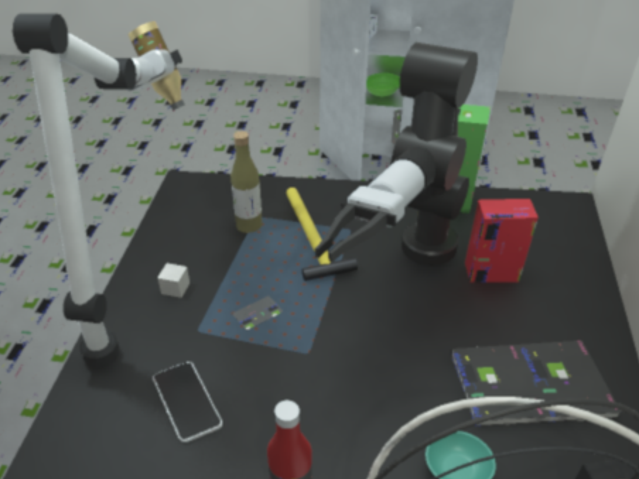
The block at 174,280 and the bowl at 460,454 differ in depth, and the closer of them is the bowl.
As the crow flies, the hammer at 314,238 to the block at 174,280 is 1.0 feet.
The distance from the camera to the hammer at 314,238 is 4.5 feet.
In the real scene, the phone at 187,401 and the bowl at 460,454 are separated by 1.5 feet, point to point.
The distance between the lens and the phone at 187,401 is 3.5 feet.
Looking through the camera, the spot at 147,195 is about 9.1 feet away.
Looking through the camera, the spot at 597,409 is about 3.5 feet away.
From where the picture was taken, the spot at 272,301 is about 4.1 feet away.
